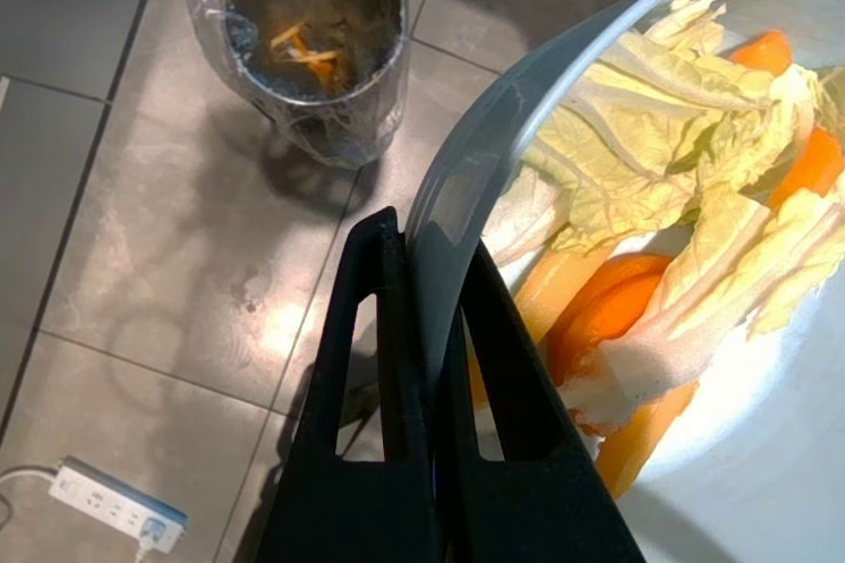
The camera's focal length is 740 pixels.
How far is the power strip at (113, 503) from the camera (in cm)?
112.9
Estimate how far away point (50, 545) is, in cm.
116.8
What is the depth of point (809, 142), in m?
0.12
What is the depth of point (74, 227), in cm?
108.9
